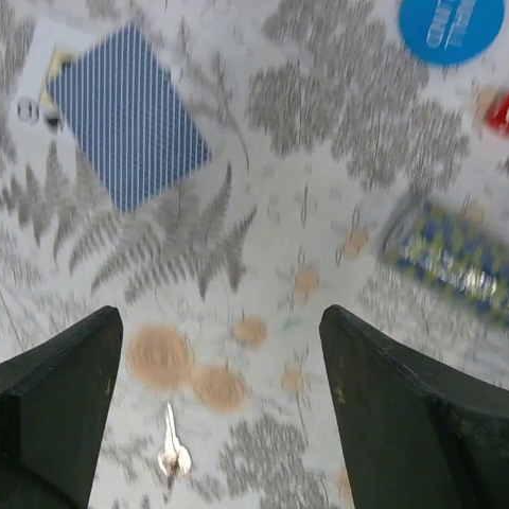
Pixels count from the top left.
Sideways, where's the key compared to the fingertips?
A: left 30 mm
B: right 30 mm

A

